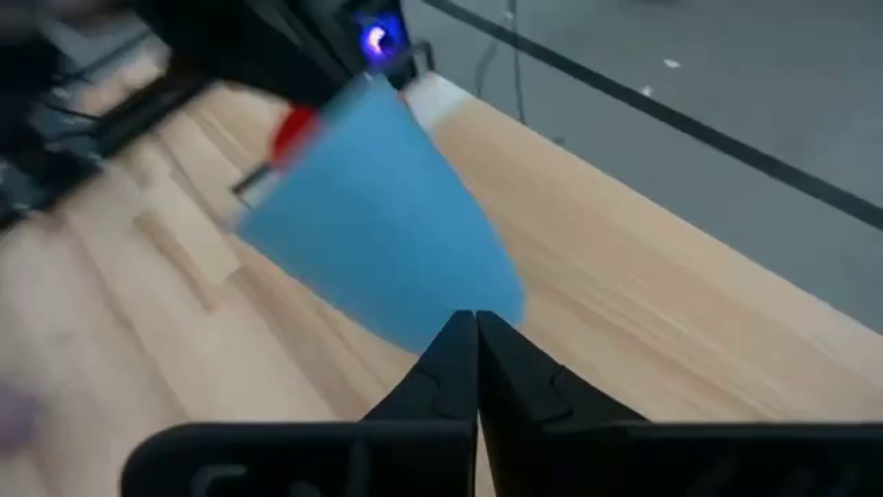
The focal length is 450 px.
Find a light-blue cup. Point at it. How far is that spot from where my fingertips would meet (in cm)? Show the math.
Where the fingertips would meet: at (481, 328), depth ≈ 10.9 cm
Light-blue cup: at (369, 222), depth ≈ 14.3 cm
Forward = object depth - fingertip depth = 14.3 - 10.9 = 3.4 cm
Right of the fingertips ≈ -3.2 cm
Down from the fingertips ≈ -2.8 cm
Straight-line distance = sqrt(forward^2 + right^2 + down^2) = sqrt(3.4^2 + (-3.2)^2 + (-2.8)^2) = 5.4 cm
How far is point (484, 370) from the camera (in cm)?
8.7
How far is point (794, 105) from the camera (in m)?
1.483
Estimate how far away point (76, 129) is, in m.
0.631
